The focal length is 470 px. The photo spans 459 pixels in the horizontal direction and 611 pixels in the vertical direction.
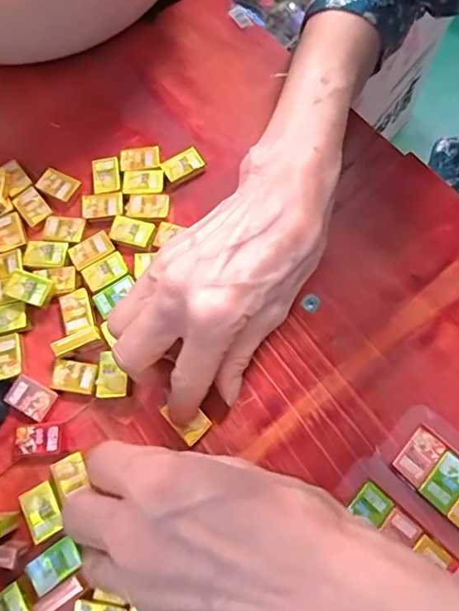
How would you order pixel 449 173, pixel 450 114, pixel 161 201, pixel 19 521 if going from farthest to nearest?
pixel 450 114, pixel 449 173, pixel 161 201, pixel 19 521

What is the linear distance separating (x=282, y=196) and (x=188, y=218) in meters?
0.091

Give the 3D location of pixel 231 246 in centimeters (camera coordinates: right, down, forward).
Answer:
(0.1, -2.8, 21.1)

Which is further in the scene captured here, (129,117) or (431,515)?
(129,117)

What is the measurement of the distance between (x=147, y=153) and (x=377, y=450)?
0.224 meters

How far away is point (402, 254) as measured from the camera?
0.276 metres

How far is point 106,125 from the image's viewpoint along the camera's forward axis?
0.317m

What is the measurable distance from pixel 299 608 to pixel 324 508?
32 mm

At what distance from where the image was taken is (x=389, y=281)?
0.272 m

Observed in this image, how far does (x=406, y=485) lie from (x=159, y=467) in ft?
0.425

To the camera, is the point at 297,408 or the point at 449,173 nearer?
the point at 297,408

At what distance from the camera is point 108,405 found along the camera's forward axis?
26.7 centimetres

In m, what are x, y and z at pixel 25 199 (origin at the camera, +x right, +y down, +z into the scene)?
(-0.130, -0.069, 0.300)

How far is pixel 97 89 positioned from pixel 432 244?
0.253 meters

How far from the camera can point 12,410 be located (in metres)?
0.271

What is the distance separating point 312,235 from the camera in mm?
218

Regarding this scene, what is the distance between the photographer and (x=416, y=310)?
267 mm

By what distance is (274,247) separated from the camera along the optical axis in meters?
0.212

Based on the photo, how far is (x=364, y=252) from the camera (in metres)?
0.277

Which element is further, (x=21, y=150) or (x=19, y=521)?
(x=21, y=150)

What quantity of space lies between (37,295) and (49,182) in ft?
0.259

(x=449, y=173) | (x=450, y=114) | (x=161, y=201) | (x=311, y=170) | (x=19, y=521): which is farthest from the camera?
(x=450, y=114)

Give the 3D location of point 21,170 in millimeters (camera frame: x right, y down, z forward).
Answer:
(-136, -90, 307)
